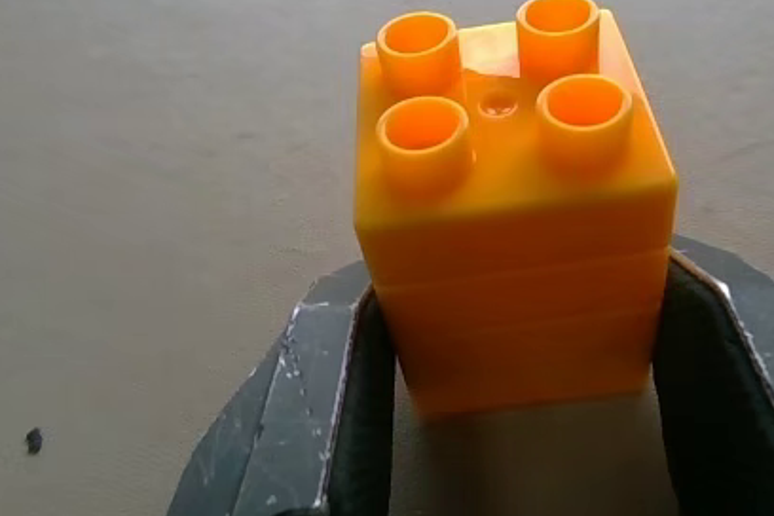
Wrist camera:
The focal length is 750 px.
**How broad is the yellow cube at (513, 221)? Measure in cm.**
Maybe 3.3 cm.

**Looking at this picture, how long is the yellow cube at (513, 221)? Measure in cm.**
Looks like 5.0 cm.

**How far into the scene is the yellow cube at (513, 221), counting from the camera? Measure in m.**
Roughly 0.076 m.

